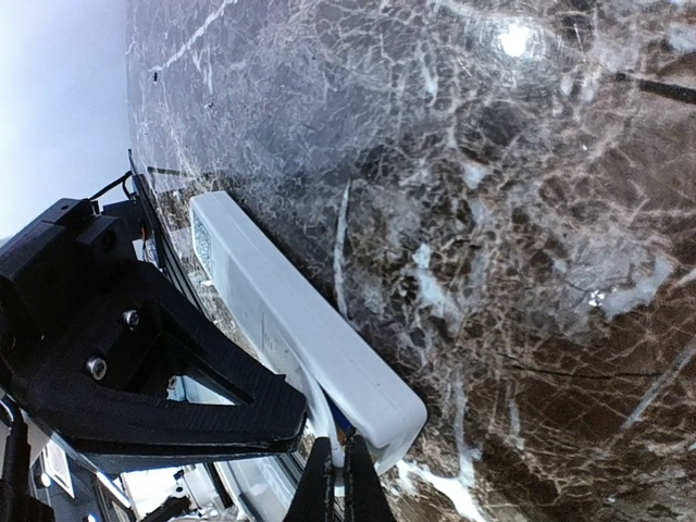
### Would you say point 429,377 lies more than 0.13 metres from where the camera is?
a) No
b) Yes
a)

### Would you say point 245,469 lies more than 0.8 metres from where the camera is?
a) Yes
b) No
b)

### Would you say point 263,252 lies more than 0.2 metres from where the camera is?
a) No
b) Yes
a)

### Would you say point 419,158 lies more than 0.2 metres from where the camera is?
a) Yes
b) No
b)

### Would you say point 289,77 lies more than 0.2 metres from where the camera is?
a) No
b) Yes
a)

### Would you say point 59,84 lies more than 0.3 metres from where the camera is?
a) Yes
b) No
a)

